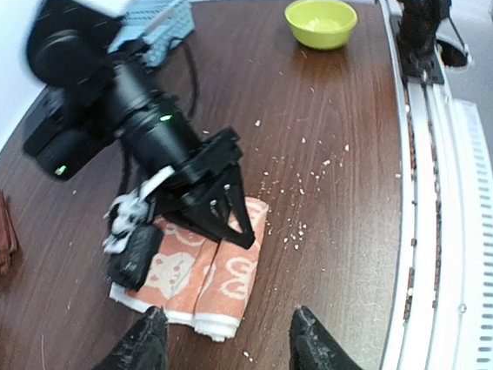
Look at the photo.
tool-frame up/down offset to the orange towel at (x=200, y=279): down by 11.4 centimeters
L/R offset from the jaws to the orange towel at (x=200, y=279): left by 2.5 centimeters
